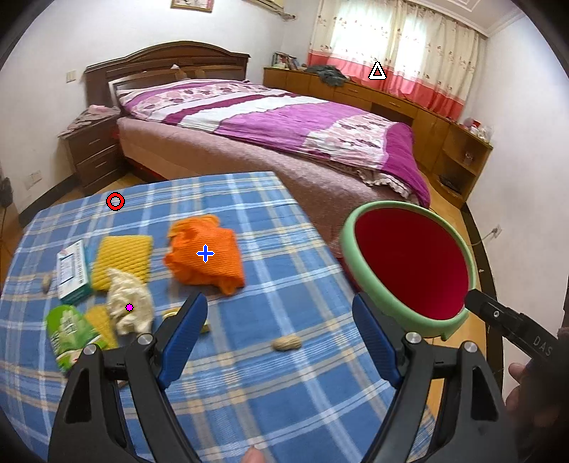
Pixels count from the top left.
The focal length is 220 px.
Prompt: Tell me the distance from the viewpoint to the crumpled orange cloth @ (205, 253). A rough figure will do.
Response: 207 mm.

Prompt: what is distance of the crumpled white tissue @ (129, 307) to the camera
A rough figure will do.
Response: 156 mm.

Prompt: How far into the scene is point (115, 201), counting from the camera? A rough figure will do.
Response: 308 mm.

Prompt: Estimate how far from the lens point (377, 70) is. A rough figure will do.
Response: 2210 mm.

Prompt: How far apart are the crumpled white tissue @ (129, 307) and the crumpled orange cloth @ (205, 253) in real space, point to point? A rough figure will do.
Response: 94 mm.

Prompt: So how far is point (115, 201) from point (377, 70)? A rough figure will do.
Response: 3386 mm.

